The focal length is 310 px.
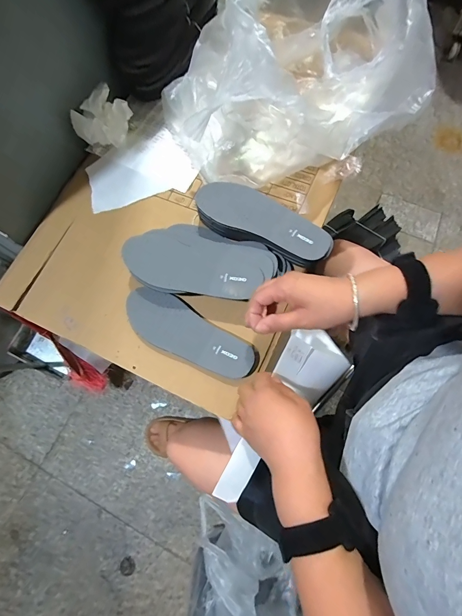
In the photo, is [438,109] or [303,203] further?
[438,109]

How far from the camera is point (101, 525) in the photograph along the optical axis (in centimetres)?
87.5

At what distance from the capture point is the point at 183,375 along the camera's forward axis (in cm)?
42.8

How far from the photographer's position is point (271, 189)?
50.7 centimetres

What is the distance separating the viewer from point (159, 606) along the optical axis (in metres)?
0.822

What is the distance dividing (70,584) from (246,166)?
1143mm

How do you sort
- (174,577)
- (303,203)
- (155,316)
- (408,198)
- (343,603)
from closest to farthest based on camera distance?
(343,603), (155,316), (303,203), (174,577), (408,198)

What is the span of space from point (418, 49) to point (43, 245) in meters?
0.617

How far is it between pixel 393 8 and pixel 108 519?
1.283m

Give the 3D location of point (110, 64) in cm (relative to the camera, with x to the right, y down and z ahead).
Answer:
(-20.2, -40.8, 52.0)

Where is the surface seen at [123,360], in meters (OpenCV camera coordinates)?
(-0.152, 0.074, 0.440)

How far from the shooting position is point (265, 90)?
1.262 ft

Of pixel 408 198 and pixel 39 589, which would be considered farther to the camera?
pixel 408 198

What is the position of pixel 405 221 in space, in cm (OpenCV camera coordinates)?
(64.4, -32.0, 114.7)

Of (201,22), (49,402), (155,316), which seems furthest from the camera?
(49,402)

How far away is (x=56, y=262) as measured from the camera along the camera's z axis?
1.619ft

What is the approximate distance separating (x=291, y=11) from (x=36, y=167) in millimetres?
579

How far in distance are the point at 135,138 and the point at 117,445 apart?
843 mm

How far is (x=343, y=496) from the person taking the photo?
1.028ft

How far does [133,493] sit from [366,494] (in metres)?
0.814

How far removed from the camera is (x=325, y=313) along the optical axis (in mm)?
314

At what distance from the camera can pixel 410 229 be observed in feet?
3.756

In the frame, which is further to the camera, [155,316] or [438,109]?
[438,109]
